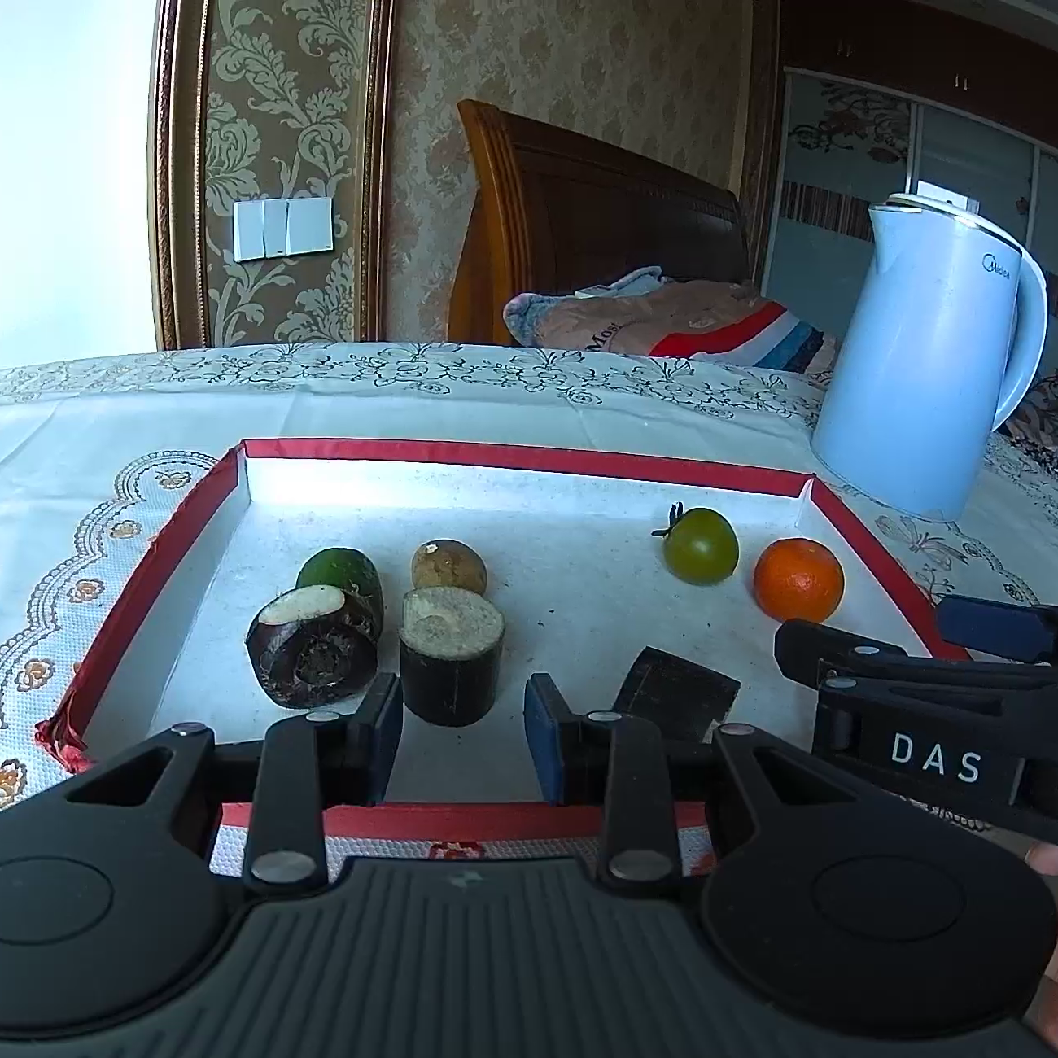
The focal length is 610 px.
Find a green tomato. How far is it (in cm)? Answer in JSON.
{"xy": [701, 546], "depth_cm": 25.2}
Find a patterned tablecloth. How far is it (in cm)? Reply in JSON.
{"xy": [24, 505], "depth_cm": 28.5}
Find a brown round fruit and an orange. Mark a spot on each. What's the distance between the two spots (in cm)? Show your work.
Brown round fruit: at (448, 566), depth ≈ 23.2 cm
Orange: at (798, 579), depth ≈ 23.2 cm
Offset in the image plane ≈ 14.8 cm
Depth offset = 23.2 - 23.2 = 0.0 cm
Distance = sqrt(offset in the image plane^2 + depth offset^2) = sqrt(14.8^2 + 0.0^2) = 14.8 cm
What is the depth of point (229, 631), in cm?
22.2
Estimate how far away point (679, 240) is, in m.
1.708
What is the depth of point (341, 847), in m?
0.154
